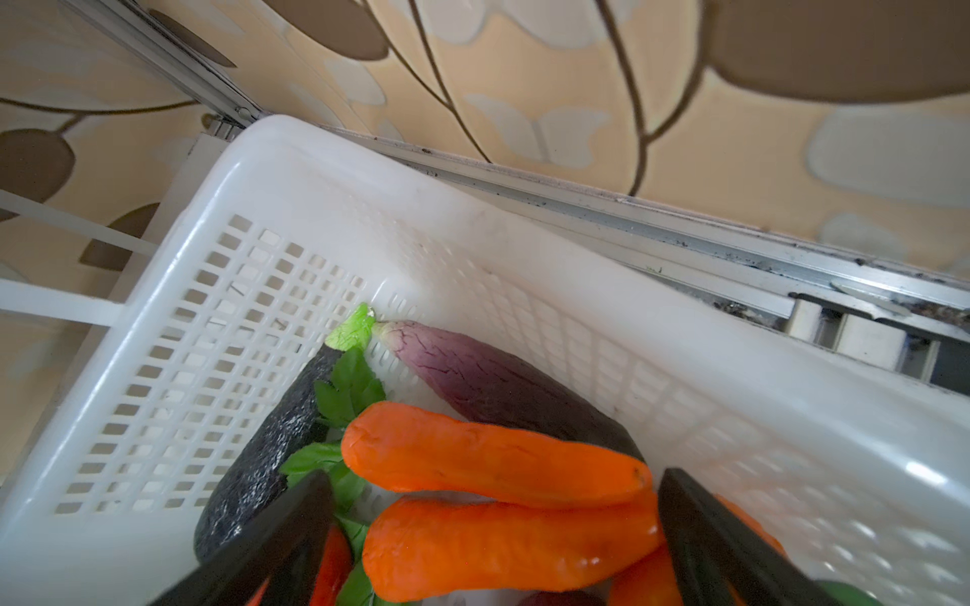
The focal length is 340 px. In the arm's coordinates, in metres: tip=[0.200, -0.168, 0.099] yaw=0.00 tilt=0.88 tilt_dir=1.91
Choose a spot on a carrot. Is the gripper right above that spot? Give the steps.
Carrot: at (473, 556)
Going straight down, the gripper lands at: (507, 482)
Gap right in the image: about -0.021 m
Gap up in the image: about -0.026 m
Image right, in the arm's axes = (cos(yaw), sin(yaw)) = (cos(0.00), sin(0.00)) = (1.000, 0.000)
Image up, in the arm's axes = (-sin(yaw), cos(yaw)) = (0.000, 1.000)
Move = gap right * image right + gap up * image up = -0.021 * (1.000, 0.000) + (-0.026) * (0.000, 1.000) = (-0.021, -0.026) m
Goal = tip + move = (0.200, -0.168) + (-0.021, -0.026) = (0.179, -0.194) m
Length of the move = sqrt((-0.021)^2 + (-0.026)^2) = 0.033 m
Lined up (within 0.02 m)? 0.033 >= 0.02, so no
